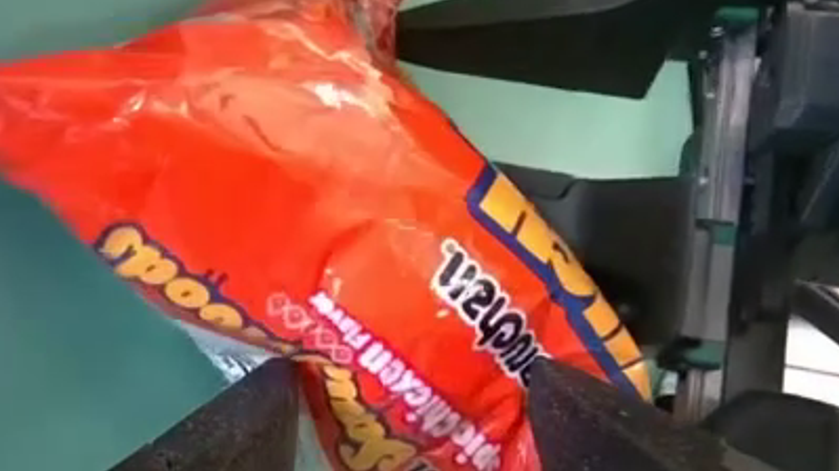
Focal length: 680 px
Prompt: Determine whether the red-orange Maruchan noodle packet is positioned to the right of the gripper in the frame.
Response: no

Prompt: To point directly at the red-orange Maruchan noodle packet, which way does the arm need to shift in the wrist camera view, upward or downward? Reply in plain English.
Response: In the camera picture, the vertical way to aim at the red-orange Maruchan noodle packet is up.

